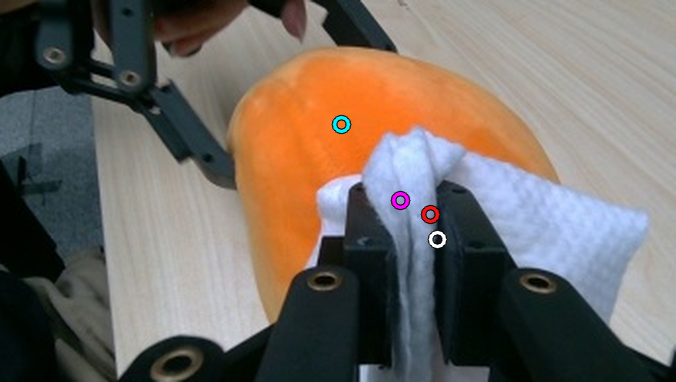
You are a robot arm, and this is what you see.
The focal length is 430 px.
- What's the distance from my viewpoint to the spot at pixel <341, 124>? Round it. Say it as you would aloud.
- eleven centimetres
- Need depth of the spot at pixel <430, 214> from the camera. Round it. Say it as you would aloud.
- nine centimetres
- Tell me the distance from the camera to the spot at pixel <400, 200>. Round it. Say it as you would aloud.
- nine centimetres
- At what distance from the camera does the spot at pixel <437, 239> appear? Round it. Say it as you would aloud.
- eight centimetres
